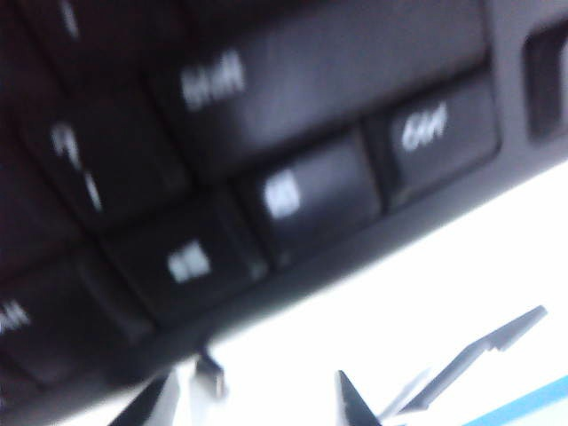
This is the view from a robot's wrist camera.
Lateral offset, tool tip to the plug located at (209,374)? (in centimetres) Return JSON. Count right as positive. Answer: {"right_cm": -1.0}
